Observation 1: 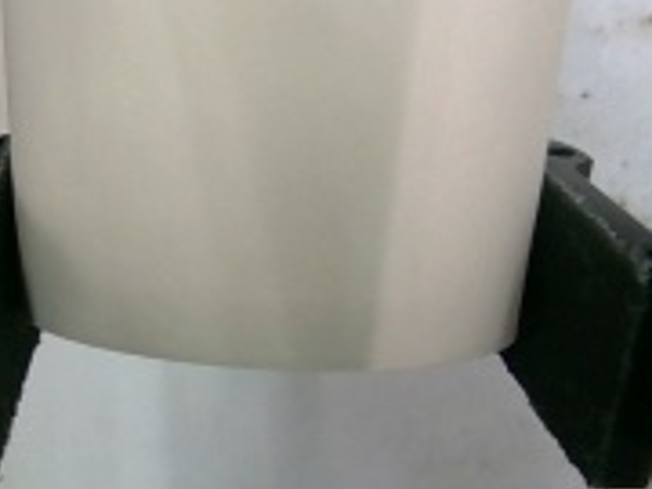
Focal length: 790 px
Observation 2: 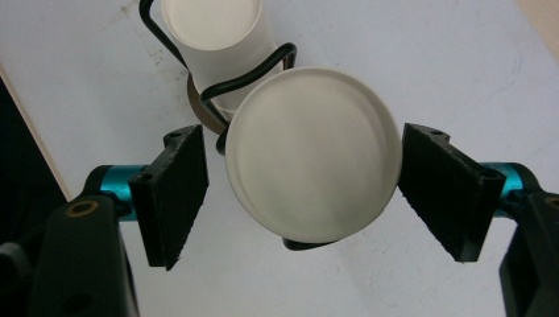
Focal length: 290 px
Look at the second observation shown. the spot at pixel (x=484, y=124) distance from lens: 291 millimeters
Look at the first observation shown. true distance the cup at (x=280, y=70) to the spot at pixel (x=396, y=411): 152 millimeters
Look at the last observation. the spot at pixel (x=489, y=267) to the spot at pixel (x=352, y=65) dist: 242 millimeters
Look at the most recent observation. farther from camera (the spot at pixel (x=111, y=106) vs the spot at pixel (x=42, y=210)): the spot at pixel (x=42, y=210)
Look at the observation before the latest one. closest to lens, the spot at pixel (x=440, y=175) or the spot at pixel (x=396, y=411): the spot at pixel (x=440, y=175)
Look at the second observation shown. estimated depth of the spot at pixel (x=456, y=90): 294 millimeters
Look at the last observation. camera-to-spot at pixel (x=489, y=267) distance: 279 millimeters
